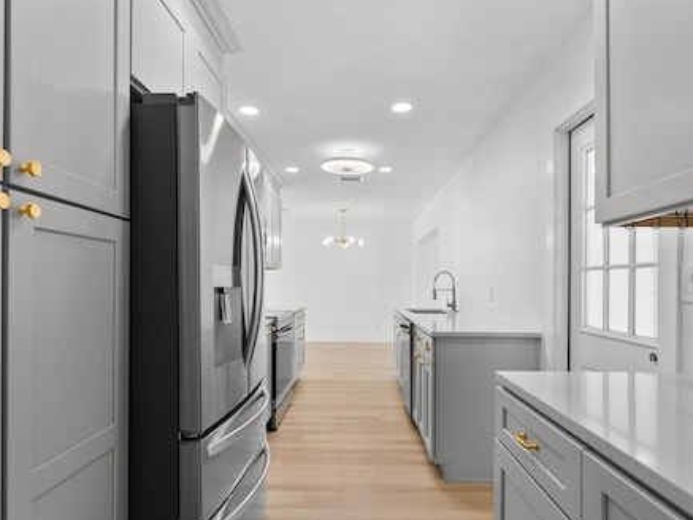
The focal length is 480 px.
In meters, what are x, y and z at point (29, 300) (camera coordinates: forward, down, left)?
(1.07, 0.09, 0.69)

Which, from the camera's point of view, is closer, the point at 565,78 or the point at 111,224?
the point at 111,224

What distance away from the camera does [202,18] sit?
2396 mm

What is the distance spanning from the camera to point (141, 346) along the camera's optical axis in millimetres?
1496

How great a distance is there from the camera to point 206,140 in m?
1.58

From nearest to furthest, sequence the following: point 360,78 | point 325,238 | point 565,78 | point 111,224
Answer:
1. point 111,224
2. point 565,78
3. point 360,78
4. point 325,238

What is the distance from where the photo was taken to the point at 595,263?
255 centimetres

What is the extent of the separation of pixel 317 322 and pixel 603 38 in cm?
905

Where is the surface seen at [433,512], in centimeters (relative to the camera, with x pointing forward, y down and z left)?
(250, 135, -47)

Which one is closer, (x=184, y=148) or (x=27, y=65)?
(x=27, y=65)

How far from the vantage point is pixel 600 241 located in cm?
251

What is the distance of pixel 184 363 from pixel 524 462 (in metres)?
1.02

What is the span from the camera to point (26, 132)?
108 cm

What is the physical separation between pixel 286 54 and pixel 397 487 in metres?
2.64

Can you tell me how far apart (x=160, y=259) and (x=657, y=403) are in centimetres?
144

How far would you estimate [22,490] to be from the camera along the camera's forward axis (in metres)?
1.03

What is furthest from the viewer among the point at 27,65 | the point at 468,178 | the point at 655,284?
the point at 468,178

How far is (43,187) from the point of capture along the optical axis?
112 cm

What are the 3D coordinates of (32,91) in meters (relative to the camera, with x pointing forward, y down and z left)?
(1.10, -0.37, 0.69)

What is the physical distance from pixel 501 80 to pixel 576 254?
4.12 feet

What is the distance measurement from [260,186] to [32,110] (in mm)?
1232

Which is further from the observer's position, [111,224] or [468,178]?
[468,178]

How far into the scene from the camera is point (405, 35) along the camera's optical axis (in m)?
2.63
